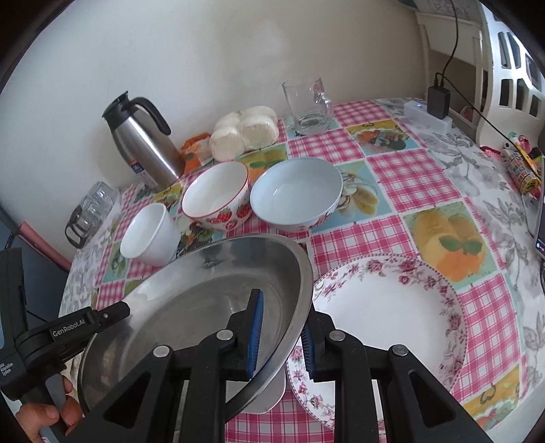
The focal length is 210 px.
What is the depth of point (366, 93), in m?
0.44
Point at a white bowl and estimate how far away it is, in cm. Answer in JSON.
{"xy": [296, 194], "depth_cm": 27.4}
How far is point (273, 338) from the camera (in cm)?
13.3
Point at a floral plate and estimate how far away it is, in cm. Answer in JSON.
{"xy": [387, 300], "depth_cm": 18.8}
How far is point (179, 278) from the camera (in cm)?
19.6
